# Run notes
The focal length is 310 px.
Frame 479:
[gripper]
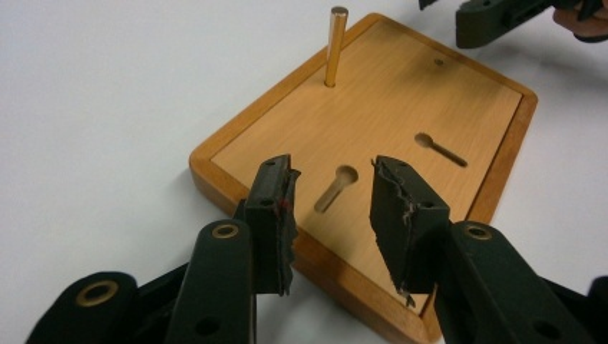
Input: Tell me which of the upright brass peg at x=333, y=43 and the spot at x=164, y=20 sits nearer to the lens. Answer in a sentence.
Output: The upright brass peg at x=333, y=43 is the nearer one.
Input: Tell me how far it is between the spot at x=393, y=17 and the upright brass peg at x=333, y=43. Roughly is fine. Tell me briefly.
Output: Best guess: 138 millimeters.
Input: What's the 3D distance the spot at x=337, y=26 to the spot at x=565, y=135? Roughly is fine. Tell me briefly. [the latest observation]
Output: Around 171 millimeters.
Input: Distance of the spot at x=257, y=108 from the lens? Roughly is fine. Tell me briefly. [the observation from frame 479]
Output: Approximately 154 millimeters.
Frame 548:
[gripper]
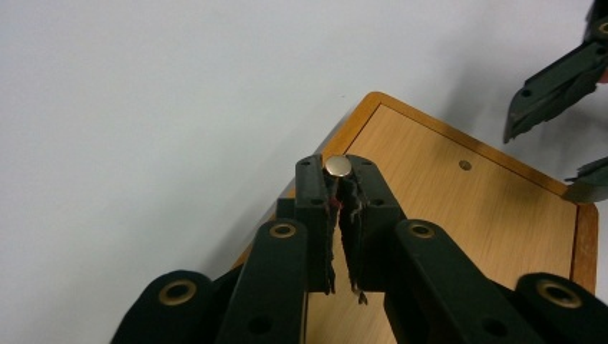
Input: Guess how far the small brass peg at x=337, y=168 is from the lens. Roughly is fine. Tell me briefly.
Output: Roughly 81 millimeters from the viewpoint.
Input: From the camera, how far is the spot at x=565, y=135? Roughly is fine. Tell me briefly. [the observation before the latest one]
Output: Roughly 200 millimeters from the viewpoint.
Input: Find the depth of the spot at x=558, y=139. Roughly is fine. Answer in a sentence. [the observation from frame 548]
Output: Its depth is about 190 millimeters.
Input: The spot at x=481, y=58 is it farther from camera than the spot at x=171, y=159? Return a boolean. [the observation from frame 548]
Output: True
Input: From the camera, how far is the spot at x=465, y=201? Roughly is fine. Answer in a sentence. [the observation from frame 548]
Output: The depth is 135 millimeters.
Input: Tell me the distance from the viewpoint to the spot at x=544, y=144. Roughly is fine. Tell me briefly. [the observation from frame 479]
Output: Roughly 194 millimeters.
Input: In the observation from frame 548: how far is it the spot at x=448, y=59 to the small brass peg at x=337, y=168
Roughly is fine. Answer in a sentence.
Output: I'd say 191 millimeters.
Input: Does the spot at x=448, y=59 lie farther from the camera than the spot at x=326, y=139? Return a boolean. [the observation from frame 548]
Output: True
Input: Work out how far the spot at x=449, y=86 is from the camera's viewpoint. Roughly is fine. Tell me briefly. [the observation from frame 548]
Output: Maybe 208 millimeters.
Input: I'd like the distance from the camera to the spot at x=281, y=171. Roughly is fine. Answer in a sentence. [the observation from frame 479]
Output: Its depth is about 88 millimeters.
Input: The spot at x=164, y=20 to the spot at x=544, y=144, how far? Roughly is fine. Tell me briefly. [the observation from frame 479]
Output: roughly 266 millimeters
